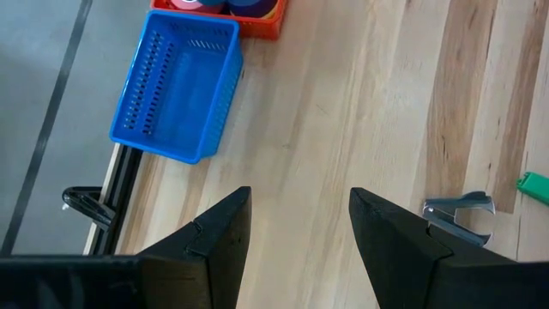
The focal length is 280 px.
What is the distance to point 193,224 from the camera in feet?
0.245

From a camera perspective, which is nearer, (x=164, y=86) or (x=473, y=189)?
(x=473, y=189)

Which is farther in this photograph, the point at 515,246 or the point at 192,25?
the point at 192,25

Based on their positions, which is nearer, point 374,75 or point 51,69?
point 374,75

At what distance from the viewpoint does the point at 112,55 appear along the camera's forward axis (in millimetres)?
1475

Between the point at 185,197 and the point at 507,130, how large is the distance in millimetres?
348

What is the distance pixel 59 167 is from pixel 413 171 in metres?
1.742

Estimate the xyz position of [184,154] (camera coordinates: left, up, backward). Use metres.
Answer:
(0.094, 0.002, -0.283)

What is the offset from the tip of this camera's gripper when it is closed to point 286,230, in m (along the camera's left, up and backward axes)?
(-0.001, -0.061, -0.192)

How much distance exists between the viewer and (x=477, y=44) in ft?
0.930

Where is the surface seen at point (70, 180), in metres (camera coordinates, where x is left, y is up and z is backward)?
(1.067, -0.123, -1.427)

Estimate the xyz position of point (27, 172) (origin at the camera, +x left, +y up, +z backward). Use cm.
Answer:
(136.0, -8.3, -150.4)

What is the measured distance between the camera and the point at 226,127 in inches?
13.13

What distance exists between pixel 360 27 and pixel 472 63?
0.122 meters

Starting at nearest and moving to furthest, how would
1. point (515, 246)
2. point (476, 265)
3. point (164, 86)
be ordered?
point (476, 265) → point (515, 246) → point (164, 86)

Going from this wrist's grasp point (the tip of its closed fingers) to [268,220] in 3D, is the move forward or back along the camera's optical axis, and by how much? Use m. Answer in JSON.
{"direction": "forward", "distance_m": 0.198}

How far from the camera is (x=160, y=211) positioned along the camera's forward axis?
33.8 cm

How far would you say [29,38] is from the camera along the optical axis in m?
1.642

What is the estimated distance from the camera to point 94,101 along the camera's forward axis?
1460 mm

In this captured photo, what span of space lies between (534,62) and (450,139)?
10.8cm

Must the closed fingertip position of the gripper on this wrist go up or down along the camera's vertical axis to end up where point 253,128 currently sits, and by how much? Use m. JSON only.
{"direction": "up", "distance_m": 0.053}

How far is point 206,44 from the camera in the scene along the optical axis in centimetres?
33.4

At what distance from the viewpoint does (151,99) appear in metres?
0.334

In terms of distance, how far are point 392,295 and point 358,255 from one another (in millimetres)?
222

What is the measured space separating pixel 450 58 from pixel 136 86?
34.2cm

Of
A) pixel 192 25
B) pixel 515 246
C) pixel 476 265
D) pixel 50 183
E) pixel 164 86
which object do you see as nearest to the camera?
pixel 476 265

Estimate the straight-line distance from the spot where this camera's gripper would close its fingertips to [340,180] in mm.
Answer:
196
